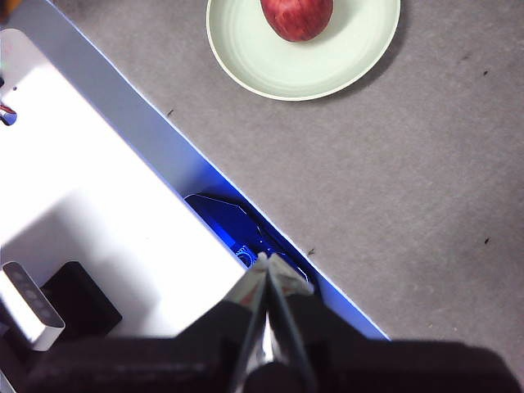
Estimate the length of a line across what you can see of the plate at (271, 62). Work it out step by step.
Real size ~ 17.9 cm
Opposite edges: (213, 50), (385, 50)
Apparent size = 385 - 213 = 172 px
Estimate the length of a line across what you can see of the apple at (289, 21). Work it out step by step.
Real size ~ 6.1 cm
Opposite edges: (268, 21), (328, 21)
Apparent size = 328 - 268 = 60 px
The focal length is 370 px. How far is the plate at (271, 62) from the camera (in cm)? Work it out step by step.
Depth = focal length * real size / apparent size = 370 * 17.9 / 172 = 38.5 cm
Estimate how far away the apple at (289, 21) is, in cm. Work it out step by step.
Depth = focal length * real size / apparent size = 370 * 6.1 / 60 = 37.6 cm
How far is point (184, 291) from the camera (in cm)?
38.2
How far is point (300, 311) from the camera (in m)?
0.09
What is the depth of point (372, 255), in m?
0.36
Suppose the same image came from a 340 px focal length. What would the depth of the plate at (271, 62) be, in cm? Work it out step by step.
Depth = focal length * real size / apparent size = 340 * 17.9 / 172 = 35.4 cm
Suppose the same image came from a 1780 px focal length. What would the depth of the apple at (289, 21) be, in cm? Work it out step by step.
Depth = focal length * real size / apparent size = 1780 * 6.1 / 60 = 181.0 cm
